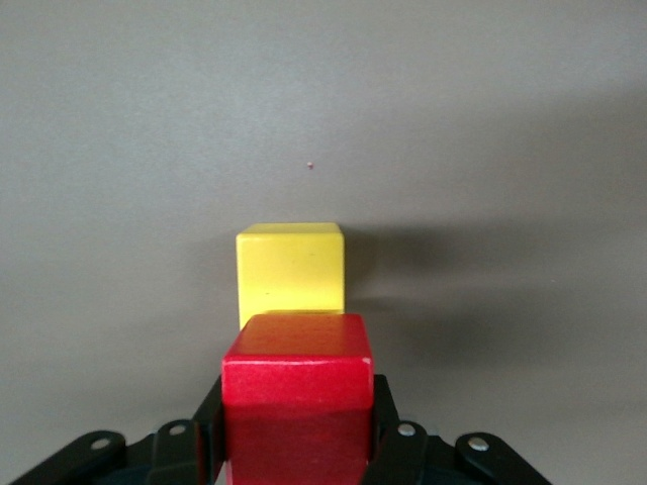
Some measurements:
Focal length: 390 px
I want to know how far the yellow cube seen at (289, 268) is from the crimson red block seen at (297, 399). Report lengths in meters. Approximately 0.062 m
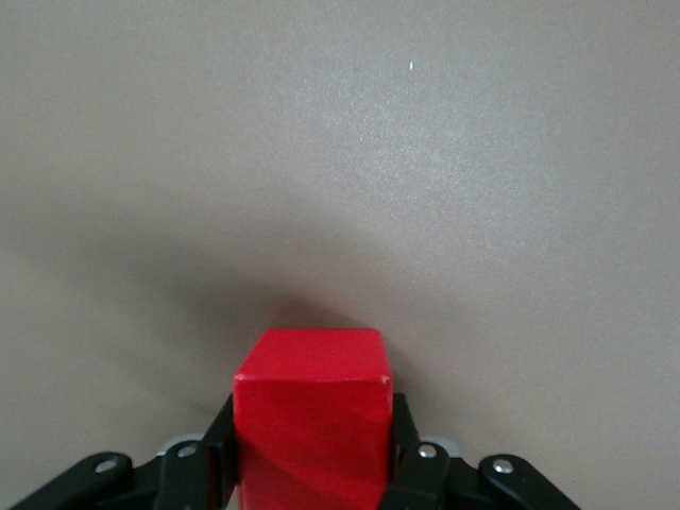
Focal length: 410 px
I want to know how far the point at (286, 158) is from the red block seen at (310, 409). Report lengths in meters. Approximately 0.085 m
